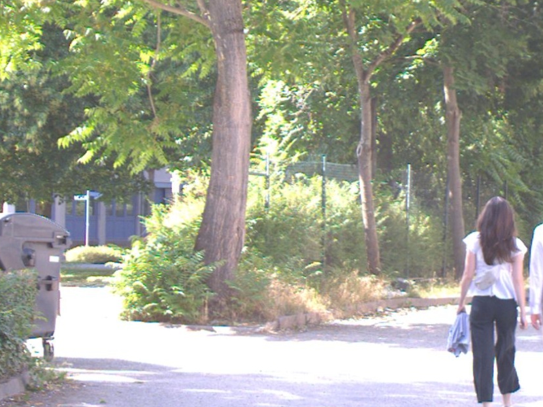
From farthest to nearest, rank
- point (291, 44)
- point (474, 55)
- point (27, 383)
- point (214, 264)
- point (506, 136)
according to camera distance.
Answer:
point (506, 136) → point (474, 55) → point (291, 44) → point (214, 264) → point (27, 383)

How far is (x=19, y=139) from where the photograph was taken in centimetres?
4168

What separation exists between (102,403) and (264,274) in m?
9.99

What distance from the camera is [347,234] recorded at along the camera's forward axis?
33541 mm

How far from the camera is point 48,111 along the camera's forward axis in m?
41.3

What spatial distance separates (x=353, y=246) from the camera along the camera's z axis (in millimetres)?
33958

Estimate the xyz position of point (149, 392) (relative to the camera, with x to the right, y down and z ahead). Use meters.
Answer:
(-0.98, 1.52, 18.17)

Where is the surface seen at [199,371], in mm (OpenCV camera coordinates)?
(-668, 1552, 20855)

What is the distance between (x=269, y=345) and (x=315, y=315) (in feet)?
11.2

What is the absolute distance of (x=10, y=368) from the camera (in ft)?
56.3

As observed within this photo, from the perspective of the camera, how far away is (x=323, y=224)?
1248 inches

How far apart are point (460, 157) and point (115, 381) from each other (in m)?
27.6

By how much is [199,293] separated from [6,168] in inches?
644

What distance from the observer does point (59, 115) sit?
1614 inches

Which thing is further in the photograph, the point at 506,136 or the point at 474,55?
the point at 506,136

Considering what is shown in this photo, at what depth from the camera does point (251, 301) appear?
27055 mm

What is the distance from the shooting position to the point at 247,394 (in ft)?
59.5

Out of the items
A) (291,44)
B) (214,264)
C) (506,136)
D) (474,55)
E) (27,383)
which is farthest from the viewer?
(506,136)

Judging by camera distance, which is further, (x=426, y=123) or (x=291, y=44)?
(x=426, y=123)

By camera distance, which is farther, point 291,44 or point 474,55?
point 474,55

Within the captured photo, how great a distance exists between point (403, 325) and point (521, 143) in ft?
66.2

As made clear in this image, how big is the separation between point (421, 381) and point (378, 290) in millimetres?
10870

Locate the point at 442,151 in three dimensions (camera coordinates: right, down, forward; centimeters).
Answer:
(347, -106, 4567)
